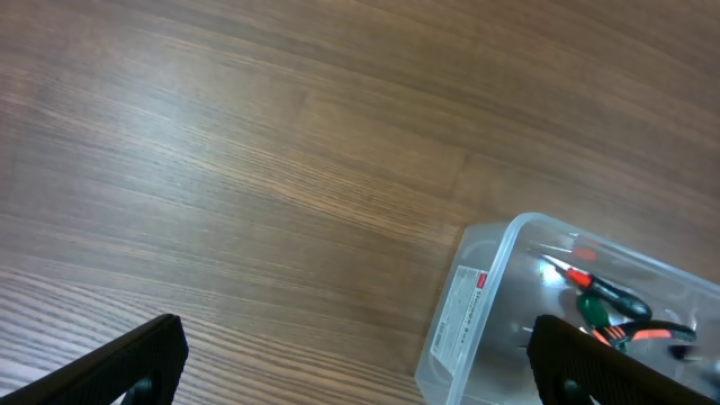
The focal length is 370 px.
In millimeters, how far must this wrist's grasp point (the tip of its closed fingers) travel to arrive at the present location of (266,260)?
246

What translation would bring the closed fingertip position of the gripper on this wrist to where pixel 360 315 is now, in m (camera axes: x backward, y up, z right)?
(-0.242, -0.069, 0.001)

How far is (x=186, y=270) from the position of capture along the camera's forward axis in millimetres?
315

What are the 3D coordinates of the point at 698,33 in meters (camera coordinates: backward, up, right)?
(-0.405, 0.191, 0.377)

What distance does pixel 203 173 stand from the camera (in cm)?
32.0

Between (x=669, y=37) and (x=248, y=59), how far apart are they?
0.45 metres

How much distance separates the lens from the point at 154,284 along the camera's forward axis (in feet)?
1.02

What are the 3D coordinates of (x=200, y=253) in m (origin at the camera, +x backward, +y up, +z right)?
(-0.318, -0.043, -0.139)

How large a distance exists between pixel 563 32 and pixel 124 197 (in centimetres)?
45.5

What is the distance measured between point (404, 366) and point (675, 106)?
0.41 metres

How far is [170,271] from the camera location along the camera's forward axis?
31.3cm

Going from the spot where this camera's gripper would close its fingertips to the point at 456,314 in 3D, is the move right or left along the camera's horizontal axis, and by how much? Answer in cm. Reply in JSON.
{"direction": "right", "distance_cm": 7.9}

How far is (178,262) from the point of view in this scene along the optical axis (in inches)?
12.38

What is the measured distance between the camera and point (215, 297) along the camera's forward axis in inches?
12.53

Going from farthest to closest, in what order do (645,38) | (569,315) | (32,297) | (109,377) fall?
(645,38), (569,315), (32,297), (109,377)

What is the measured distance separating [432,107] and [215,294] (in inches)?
10.40

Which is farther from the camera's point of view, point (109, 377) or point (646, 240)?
point (646, 240)

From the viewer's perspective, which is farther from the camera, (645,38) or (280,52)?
(645,38)

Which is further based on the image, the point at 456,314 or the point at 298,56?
the point at 298,56

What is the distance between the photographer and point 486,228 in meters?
0.31

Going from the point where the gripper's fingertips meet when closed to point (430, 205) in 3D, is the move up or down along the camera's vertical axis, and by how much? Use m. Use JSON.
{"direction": "up", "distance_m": 0.033}

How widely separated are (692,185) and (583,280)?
17.7 centimetres

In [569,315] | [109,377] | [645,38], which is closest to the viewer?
[109,377]

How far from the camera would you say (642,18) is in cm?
39.5

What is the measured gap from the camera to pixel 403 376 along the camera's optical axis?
34.2cm

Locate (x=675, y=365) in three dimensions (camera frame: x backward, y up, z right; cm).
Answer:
(-38.6, -17.1, 33.7)

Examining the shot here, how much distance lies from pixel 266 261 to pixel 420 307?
150 mm
